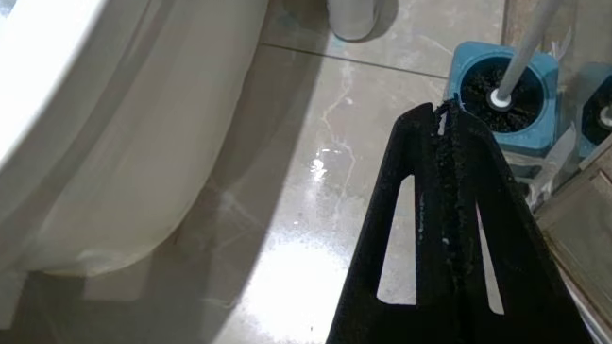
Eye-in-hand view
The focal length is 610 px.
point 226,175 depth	0.73 m.
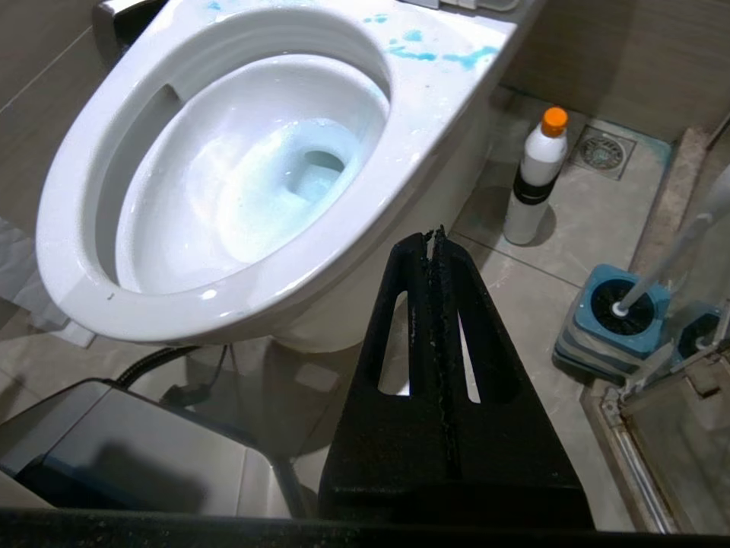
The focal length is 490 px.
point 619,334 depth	0.62 m.
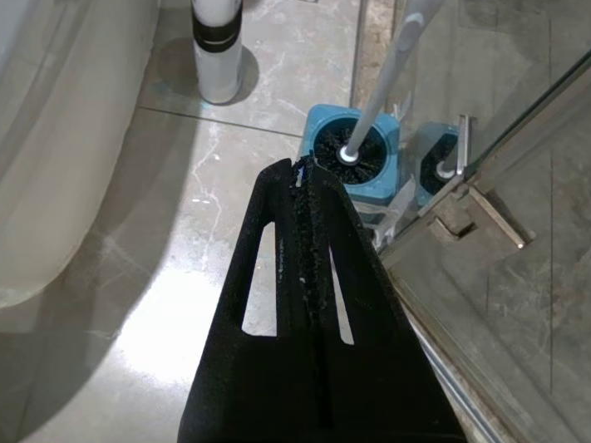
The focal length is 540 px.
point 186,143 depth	0.74 m.
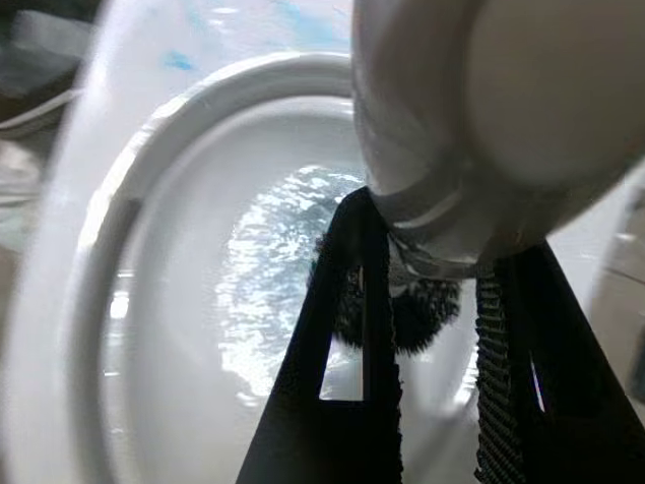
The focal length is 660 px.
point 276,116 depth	0.55 m.
